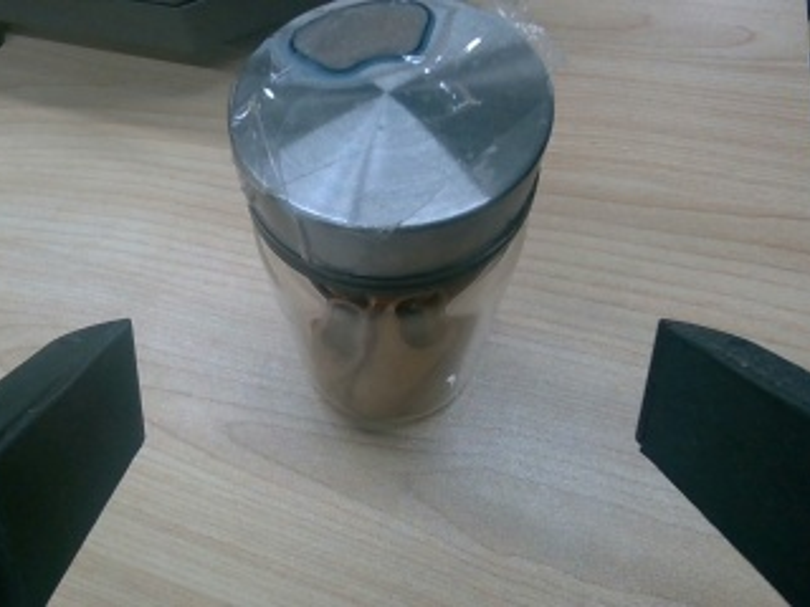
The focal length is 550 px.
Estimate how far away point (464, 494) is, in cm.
15.3
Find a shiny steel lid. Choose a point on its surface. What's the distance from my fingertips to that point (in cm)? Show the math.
Where the fingertips would meet: pixel (384, 335), depth ≈ 11.2 cm
Shiny steel lid: pixel (391, 102), depth ≈ 8.5 cm
Forward = object depth - fingertip depth = 8.5 - 11.2 = -2.7 cm
Right of the fingertips ≈ -0.1 cm
Down from the fingertips ≈ -3.8 cm
Straight-line distance = √(forward² + right² + down²) = √((-2.7)² + (-0.1)² + (-3.8)²) = 4.7 cm
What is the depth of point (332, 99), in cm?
8.6
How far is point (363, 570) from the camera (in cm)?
14.6
